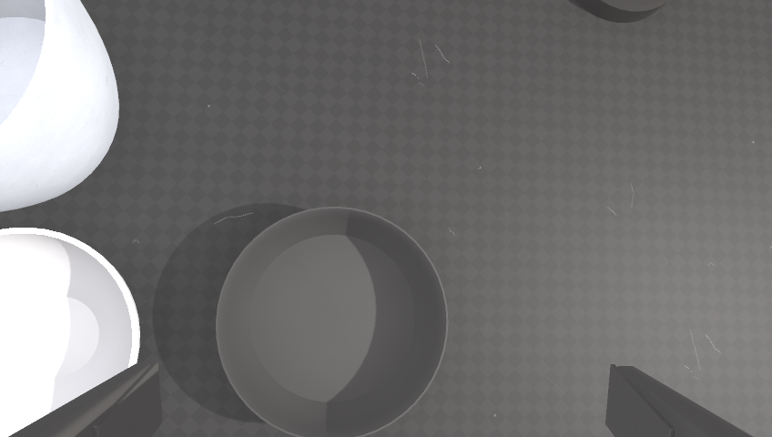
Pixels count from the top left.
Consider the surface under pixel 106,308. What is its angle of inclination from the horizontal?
42 degrees

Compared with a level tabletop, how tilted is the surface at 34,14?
73 degrees

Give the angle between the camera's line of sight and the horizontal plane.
80 degrees

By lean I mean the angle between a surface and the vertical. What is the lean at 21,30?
90 degrees

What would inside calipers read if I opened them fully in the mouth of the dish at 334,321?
0.130 m

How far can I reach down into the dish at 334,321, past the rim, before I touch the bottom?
0.040 m

